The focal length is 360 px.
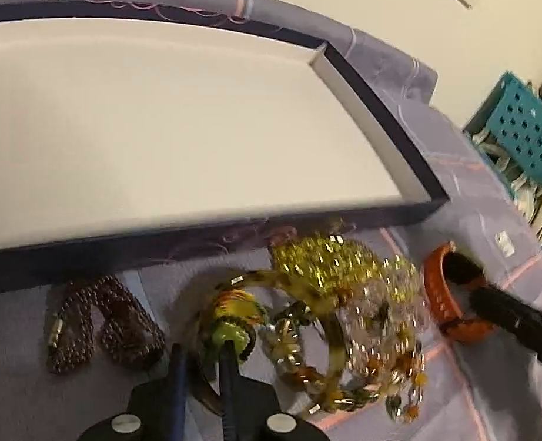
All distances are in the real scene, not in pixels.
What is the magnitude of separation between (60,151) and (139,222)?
0.05 metres

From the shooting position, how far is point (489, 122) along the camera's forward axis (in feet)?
2.60

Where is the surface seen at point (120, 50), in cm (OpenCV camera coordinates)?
(-9.6, -12.0, 21.4)

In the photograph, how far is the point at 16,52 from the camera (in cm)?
17.2

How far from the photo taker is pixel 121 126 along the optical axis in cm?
17.3

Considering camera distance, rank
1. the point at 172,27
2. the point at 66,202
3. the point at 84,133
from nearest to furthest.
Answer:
1. the point at 66,202
2. the point at 84,133
3. the point at 172,27

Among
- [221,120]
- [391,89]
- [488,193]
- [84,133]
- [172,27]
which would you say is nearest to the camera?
[84,133]

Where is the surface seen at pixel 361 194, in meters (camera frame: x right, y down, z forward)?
(0.062, -0.019, 0.241)

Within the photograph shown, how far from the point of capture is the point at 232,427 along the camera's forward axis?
0.242 ft

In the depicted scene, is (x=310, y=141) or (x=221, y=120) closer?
(x=221, y=120)

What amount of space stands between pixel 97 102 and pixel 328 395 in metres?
0.18

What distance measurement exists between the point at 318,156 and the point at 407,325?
12.4cm

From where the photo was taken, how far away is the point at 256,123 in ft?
0.75

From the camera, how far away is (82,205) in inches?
5.37

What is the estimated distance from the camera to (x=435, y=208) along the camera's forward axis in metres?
0.24

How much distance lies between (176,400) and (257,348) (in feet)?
0.20

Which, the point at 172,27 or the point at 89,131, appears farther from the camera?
the point at 172,27

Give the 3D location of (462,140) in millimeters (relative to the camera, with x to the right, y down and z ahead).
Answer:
(287, -123, 474)

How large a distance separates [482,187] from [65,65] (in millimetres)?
449

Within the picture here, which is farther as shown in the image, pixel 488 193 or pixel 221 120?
pixel 488 193

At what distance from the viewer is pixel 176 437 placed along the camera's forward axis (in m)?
0.07

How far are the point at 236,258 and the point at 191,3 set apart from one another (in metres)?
0.26

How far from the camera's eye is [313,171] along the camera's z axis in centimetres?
22.7
